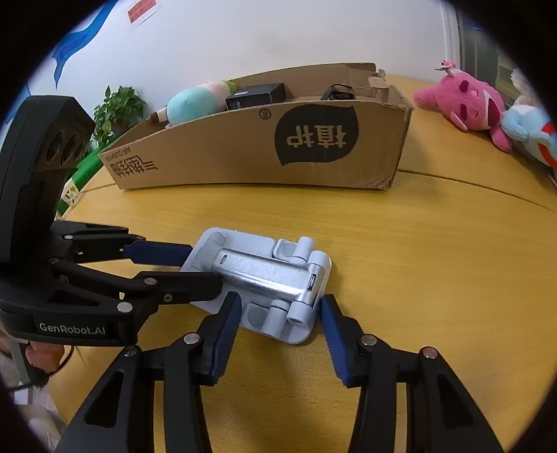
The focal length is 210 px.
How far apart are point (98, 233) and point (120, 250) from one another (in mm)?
29

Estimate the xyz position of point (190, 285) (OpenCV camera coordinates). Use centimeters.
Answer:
(-5.1, 2.6, 11.3)

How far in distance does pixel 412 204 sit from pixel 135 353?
21.0cm

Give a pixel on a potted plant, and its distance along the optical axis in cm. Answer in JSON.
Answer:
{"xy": [118, 108], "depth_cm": 78.3}

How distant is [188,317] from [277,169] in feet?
0.46

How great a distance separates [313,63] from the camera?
654 millimetres

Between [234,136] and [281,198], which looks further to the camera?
[281,198]

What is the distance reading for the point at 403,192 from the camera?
0.553 feet

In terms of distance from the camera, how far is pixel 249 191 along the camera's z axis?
21.1 centimetres

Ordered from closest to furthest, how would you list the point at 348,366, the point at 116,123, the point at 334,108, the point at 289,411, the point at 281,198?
the point at 348,366, the point at 289,411, the point at 334,108, the point at 281,198, the point at 116,123

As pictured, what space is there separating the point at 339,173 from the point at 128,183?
0.31m

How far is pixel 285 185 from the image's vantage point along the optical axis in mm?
204

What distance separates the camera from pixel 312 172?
172 mm

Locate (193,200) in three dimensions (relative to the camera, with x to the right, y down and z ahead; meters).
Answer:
(-0.098, -0.045, 0.226)

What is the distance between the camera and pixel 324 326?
0.335 feet

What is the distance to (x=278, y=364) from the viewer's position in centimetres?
10.9

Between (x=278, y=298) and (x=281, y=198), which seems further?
(x=281, y=198)

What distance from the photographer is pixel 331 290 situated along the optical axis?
13.1 centimetres
